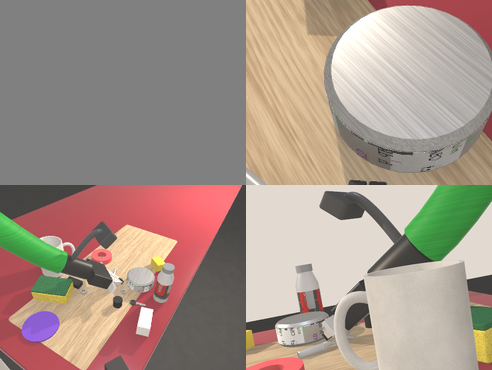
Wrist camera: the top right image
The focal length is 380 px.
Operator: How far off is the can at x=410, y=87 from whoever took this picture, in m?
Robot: Roughly 0.170 metres.
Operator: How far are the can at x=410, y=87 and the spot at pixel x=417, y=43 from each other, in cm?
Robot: Roughly 2.5 centimetres.
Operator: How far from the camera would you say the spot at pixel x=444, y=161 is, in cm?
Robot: Roughly 17.5 centimetres.
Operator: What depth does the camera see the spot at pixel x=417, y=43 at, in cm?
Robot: Roughly 18.3 centimetres.
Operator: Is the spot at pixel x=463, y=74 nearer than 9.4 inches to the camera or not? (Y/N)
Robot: Y.
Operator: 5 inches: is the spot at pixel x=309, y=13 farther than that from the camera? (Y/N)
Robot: Y.
